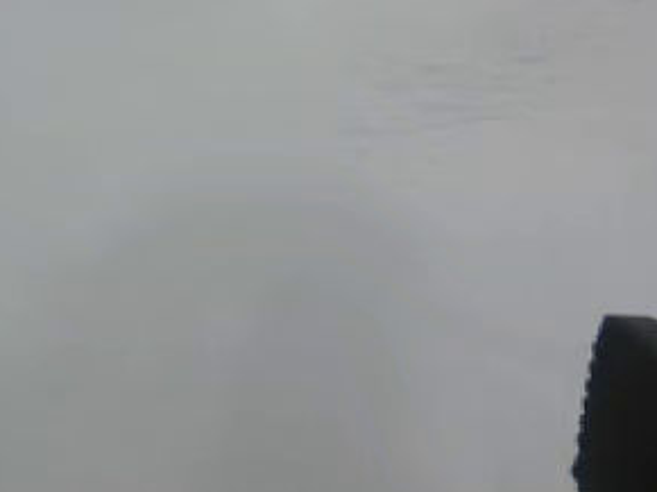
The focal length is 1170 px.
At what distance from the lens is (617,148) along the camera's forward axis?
449 mm

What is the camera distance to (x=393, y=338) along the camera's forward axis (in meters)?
0.403

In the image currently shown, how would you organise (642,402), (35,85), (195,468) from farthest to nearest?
(35,85), (195,468), (642,402)

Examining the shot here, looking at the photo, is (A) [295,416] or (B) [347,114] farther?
(B) [347,114]

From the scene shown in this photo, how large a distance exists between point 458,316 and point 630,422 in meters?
0.290

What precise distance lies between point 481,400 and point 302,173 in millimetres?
103

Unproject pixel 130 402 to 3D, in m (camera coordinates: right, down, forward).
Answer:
(-0.065, 0.051, 0.385)

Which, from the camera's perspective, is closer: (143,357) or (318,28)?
(143,357)

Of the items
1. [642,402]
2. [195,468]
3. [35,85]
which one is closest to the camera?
[642,402]

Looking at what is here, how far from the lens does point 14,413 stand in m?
0.379

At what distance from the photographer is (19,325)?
394mm

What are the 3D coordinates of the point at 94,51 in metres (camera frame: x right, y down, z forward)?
(-0.093, -0.077, 0.453)

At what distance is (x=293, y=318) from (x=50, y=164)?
108mm

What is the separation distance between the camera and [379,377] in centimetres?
39.7

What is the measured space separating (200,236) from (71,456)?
0.293 feet

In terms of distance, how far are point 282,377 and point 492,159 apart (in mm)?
118

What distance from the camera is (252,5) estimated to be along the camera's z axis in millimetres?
471

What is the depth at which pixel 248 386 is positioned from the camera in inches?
15.39

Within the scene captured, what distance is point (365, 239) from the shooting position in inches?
16.61

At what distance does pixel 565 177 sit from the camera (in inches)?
17.35

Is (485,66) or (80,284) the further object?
(485,66)

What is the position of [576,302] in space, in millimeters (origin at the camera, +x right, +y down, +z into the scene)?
(84, 19, 415)

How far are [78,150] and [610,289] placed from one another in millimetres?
196
